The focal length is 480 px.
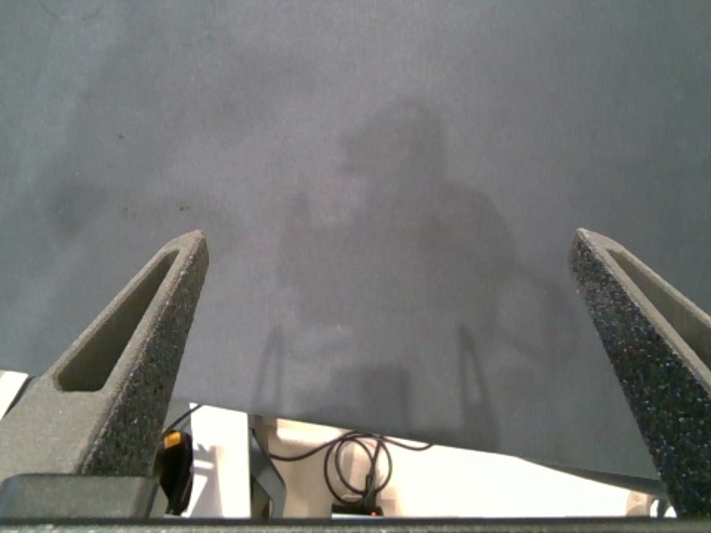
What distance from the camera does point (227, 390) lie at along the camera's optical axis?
0.843 feet

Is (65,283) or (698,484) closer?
(698,484)

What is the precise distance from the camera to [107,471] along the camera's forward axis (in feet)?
0.234

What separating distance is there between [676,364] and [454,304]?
0.184 metres

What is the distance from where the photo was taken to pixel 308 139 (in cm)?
28.3

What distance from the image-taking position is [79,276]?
0.871 feet

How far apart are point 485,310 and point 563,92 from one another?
0.143 metres

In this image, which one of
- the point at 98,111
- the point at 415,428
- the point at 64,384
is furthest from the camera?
the point at 98,111

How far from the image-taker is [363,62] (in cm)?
29.3

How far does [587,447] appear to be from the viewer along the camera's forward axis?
25.8 cm

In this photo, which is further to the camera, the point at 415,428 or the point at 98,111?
the point at 98,111

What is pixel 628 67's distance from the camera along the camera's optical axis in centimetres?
29.8

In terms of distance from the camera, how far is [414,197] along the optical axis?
0.916ft

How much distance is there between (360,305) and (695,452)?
0.637 ft

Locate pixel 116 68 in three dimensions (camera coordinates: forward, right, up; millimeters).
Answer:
(288, -146, 121)

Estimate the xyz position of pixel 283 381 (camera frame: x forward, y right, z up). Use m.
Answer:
(0.259, -0.039, -0.062)

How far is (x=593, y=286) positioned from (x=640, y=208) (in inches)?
8.02

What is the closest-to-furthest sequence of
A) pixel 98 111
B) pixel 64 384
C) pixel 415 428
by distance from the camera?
pixel 64 384 < pixel 415 428 < pixel 98 111

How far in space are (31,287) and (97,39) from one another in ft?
0.513

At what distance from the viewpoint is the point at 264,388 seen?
25.8 centimetres

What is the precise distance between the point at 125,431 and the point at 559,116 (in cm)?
29.1

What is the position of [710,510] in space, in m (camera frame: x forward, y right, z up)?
(0.078, 0.057, -0.039)

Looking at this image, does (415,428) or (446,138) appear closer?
(415,428)
